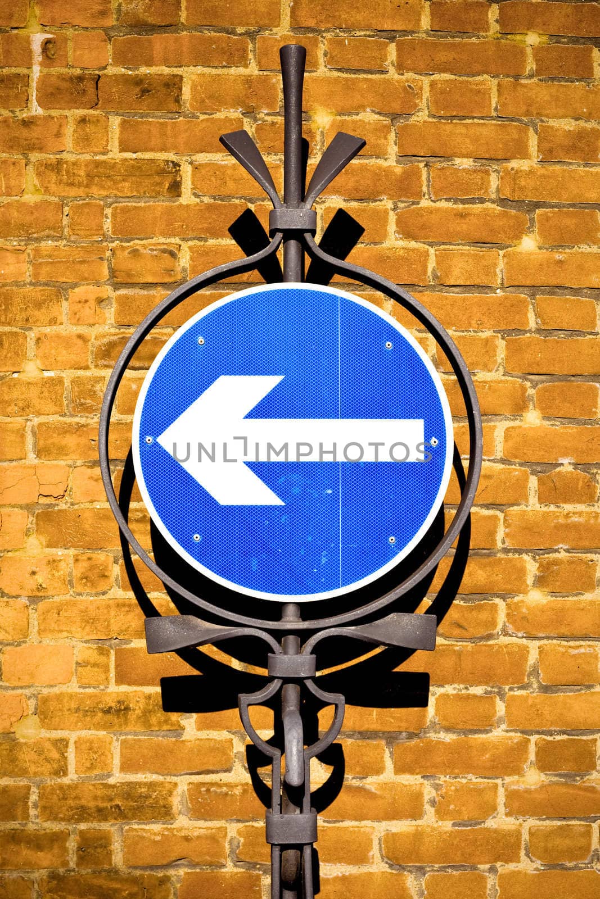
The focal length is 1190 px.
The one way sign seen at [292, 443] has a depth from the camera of 2.0 meters.
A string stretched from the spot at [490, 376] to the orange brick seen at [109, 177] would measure 0.8 meters.
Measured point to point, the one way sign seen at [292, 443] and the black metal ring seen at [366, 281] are 0.3 meters apart.
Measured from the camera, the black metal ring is 2.1 meters away.
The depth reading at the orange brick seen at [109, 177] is 2.2 meters.
